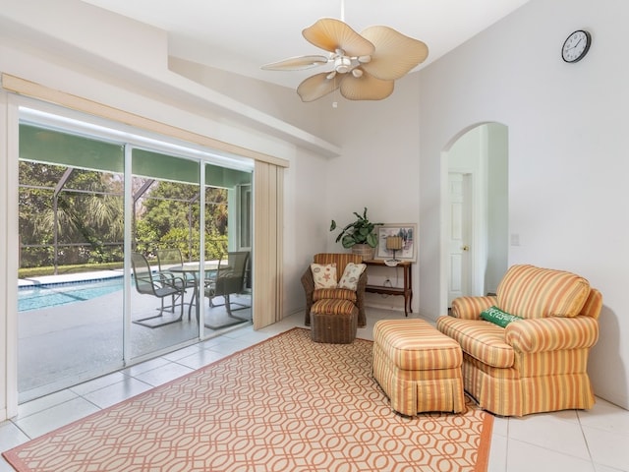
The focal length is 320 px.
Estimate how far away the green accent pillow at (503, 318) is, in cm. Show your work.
Endpoints: (479, 315), (522, 318)
Real size ≈ 35.6 cm
Size in pixels = √((522 - 479)² + (318 - 315)²) = 43 px
Depth = focal length × real size / size in pixels = 320 × 35.6 / 43 = 264.9 cm
